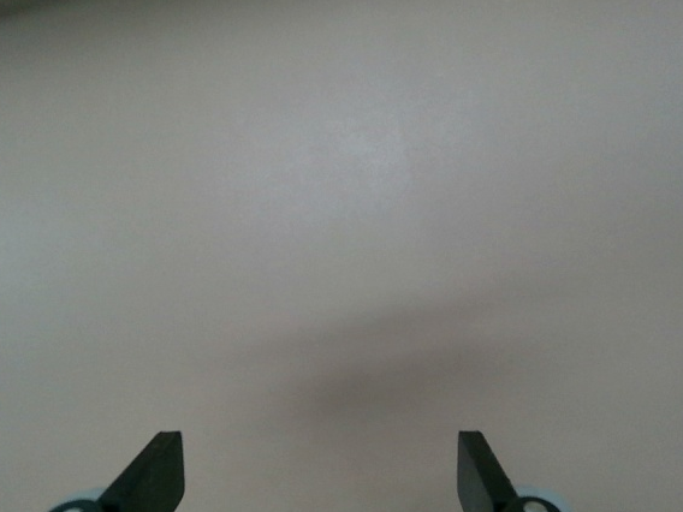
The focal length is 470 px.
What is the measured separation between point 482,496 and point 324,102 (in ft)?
1.576

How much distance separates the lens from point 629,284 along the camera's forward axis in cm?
52.6

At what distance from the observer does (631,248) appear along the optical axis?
1.714 ft

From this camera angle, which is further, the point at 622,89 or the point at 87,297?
the point at 87,297

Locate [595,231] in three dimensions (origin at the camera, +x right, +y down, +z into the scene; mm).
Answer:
(291, -28, 524)

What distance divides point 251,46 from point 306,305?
0.304 m

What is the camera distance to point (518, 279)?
1.752 ft

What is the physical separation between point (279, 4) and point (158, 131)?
201 mm

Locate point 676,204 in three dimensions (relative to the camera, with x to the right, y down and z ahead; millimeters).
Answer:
(379, -58, 515)

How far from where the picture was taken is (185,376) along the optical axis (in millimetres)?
570

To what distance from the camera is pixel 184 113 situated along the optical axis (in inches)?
21.41

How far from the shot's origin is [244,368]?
1.852 ft

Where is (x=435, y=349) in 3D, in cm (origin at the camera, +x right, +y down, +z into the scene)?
(11.2, 11.0, 54.7)

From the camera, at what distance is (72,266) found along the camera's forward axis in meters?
0.569

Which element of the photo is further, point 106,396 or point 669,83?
point 106,396

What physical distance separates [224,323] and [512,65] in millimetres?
446

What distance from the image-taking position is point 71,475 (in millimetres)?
590

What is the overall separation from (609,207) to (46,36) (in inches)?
26.62

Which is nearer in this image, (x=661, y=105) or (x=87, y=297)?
(x=661, y=105)

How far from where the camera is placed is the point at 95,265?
56.7 cm

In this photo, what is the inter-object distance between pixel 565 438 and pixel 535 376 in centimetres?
8.3
